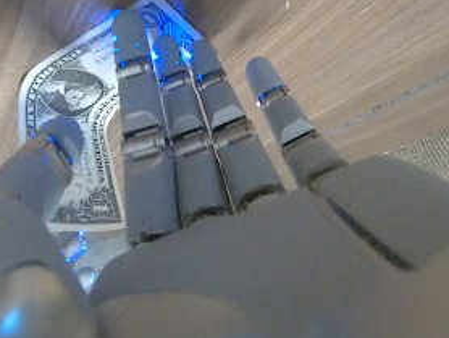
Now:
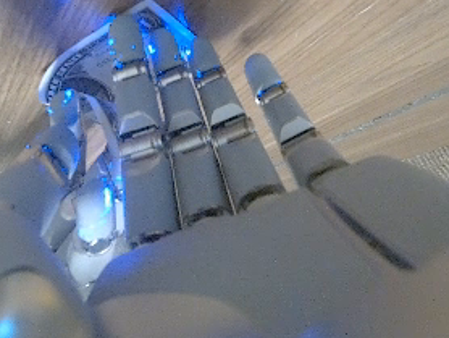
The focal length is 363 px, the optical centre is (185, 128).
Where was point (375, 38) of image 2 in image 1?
[374, 35]
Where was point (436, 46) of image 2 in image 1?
[431, 38]
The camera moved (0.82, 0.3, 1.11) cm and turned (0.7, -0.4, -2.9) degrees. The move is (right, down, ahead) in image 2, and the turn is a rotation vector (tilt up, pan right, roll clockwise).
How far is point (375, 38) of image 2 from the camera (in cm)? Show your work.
Same point in image 1: (374, 35)
Lens distortion: small, but non-square pixels can throw off triangulation
Estimated depth ≈ 16.1 cm
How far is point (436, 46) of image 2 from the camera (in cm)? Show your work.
Same point in image 1: (431, 38)
Lens distortion: small, but non-square pixels can throw off triangulation
Estimated depth ≈ 17.4 cm
